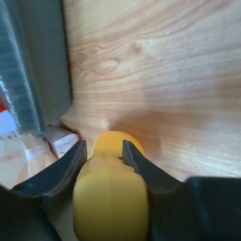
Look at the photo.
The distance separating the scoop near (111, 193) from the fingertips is 8 cm.
